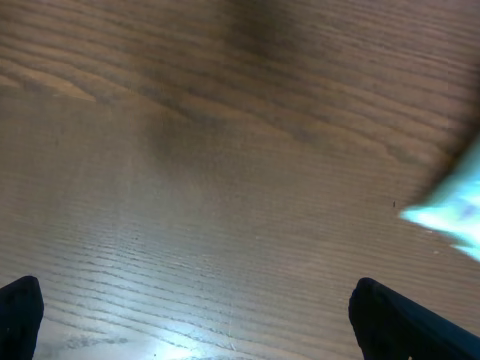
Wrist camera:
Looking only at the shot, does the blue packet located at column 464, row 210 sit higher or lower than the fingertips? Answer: higher
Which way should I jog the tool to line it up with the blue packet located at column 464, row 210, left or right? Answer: right
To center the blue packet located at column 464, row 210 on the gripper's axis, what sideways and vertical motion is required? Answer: 229 mm to the right and 70 mm down
